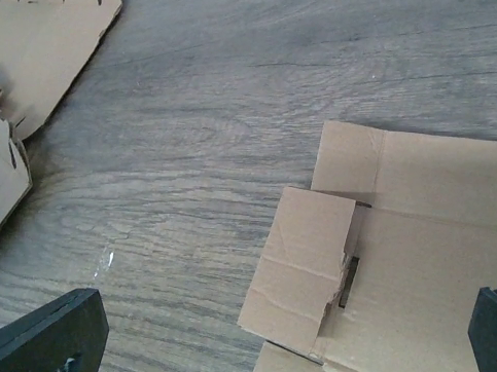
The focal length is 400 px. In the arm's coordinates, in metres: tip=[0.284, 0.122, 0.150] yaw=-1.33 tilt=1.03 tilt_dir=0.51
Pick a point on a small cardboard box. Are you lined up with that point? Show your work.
Small cardboard box: at (467, 215)
Spot straight below the gripper: (400, 363)
Gap right in the image ~ 0.047 m
Gap up in the image ~ 0.073 m
Image right, in the arm's axes = (cos(yaw), sin(yaw)) = (cos(-1.33), sin(-1.33)) = (0.238, -0.971)
Image up, in the arm's axes = (-sin(yaw), cos(yaw)) = (0.971, 0.238)
Move = gap right * image right + gap up * image up = 0.047 * (0.238, -0.971) + 0.073 * (0.971, 0.238) = (0.082, -0.028) m
Goal = tip + move = (0.284, 0.122) + (0.082, -0.028) = (0.366, 0.094) m
Length of the move = sqrt(0.082**2 + (-0.028)**2) = 0.087 m
Lined up (within 0.02 m)? 0.087 >= 0.02, so no
